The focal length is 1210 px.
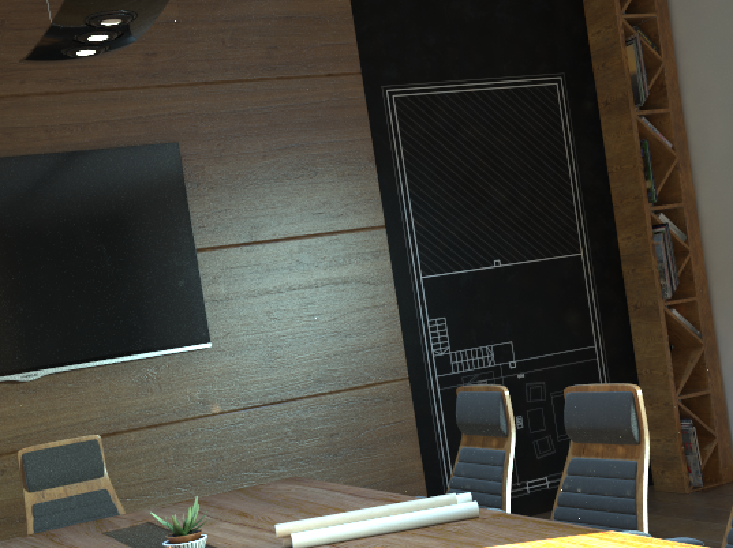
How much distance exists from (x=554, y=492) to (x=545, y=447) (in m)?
0.31

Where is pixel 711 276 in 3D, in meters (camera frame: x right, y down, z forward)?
(2.25, 0.02, 7.90)

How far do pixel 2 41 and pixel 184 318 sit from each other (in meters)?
1.75

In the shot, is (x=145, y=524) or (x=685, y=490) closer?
(x=145, y=524)

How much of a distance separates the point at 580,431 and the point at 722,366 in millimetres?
3957

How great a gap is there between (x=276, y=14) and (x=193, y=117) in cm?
83

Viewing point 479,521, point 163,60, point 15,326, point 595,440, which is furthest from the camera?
point 163,60

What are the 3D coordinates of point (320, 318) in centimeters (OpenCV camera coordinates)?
(-27, 26, 715)

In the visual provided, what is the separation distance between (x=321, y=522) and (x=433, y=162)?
420 centimetres

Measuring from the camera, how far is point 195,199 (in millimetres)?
6893

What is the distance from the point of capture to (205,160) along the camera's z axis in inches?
273

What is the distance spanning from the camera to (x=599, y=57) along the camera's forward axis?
7964mm

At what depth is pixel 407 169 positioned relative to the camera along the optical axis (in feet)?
24.9

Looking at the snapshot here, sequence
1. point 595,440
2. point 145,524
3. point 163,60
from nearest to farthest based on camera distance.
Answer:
point 595,440 < point 145,524 < point 163,60

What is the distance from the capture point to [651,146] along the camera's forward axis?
794 cm

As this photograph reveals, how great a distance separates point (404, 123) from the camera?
762 cm

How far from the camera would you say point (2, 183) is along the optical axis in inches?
251

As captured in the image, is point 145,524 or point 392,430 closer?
point 145,524

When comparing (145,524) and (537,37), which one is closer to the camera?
(145,524)

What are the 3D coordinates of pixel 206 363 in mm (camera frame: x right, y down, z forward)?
(-904, 507, 6832)

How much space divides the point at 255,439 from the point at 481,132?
8.17ft

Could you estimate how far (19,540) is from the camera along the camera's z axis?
15.9 ft

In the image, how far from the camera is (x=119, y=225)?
21.8ft
